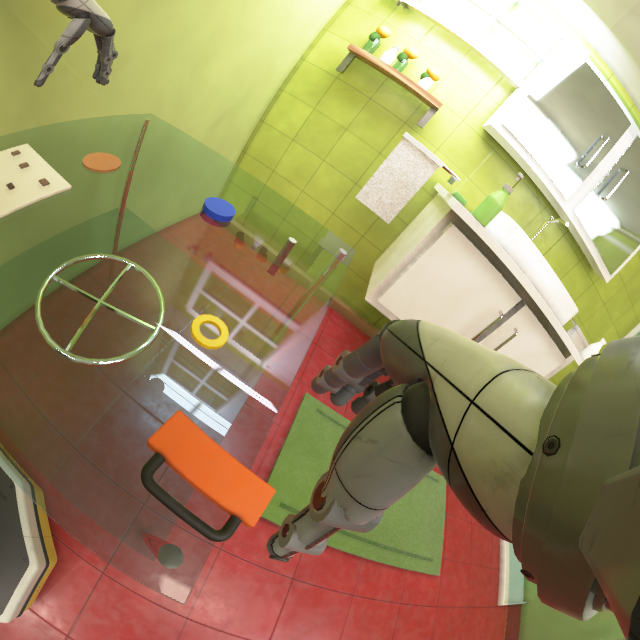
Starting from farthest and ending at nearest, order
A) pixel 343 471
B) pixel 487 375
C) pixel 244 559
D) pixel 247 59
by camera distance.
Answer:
pixel 247 59 > pixel 244 559 > pixel 343 471 > pixel 487 375

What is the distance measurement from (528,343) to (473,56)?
168.0 cm

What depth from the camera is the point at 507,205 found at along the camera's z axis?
1.461 meters

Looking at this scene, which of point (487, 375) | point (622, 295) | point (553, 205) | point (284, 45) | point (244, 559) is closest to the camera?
point (487, 375)

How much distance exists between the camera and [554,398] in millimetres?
47

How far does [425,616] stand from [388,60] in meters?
2.876

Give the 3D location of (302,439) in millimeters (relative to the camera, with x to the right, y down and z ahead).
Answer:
(-77, 529, 1217)

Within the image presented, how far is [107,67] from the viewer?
25.0 centimetres

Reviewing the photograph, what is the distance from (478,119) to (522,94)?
337mm

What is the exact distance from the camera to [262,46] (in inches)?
37.76

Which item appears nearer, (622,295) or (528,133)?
(528,133)

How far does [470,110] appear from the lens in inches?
48.28

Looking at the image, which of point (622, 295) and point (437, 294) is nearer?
point (437, 294)

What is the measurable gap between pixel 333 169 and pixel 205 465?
5.906ft

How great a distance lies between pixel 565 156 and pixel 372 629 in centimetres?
248.7

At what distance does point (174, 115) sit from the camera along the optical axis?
36.24 inches

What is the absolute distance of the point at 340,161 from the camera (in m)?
1.625

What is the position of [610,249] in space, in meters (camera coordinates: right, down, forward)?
(1.825, -0.443, 1.143)

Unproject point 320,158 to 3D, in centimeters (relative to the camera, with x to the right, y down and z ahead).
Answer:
(0.3, -101.5, 164.4)

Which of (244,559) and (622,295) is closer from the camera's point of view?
(244,559)

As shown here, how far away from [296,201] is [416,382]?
6.368ft

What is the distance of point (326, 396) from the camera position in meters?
1.493

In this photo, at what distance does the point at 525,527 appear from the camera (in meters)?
0.035
